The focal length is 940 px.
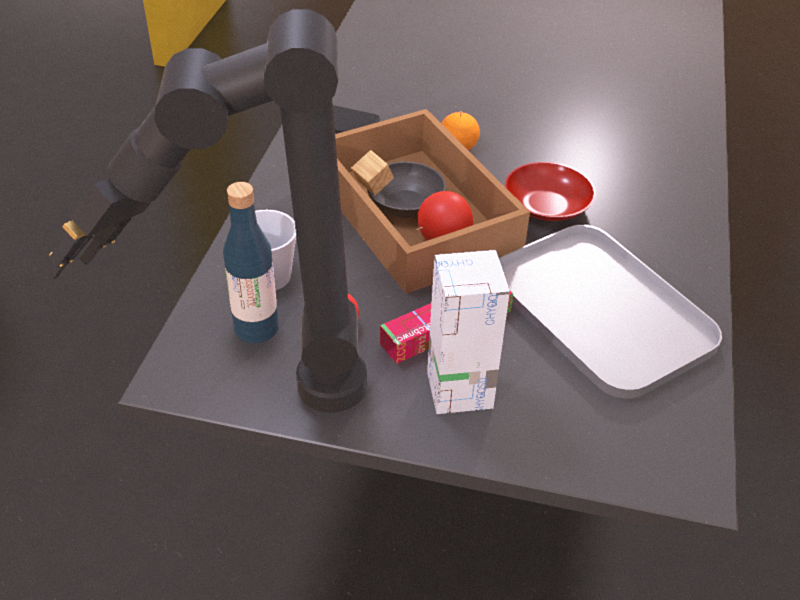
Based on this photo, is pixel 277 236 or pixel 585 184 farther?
pixel 585 184

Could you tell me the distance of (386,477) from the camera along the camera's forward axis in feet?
6.65

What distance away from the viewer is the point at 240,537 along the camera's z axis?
1913 millimetres

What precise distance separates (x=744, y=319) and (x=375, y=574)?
1.18 metres

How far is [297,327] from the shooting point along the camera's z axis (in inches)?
50.18

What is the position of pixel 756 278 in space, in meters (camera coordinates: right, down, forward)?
(0.950, -0.057, 2.514)

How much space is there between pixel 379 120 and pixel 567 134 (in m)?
0.33

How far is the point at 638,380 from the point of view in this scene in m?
1.22

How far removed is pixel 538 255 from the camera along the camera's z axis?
1388 millimetres

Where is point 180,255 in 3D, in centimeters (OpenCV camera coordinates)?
(-58.8, -11.9, 253.0)

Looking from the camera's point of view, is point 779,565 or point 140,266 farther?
point 140,266

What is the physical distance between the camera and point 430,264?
131.3 cm

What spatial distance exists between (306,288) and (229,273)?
0.17 metres

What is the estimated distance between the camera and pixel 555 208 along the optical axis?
1468mm

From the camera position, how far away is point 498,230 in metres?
1.34

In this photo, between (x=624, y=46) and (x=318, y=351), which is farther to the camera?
(x=624, y=46)

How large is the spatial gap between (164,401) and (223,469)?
0.89m

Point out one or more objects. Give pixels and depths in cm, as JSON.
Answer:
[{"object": "box", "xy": [466, 330], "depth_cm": 107.3}, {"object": "bowl", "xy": [408, 189], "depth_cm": 148.8}]
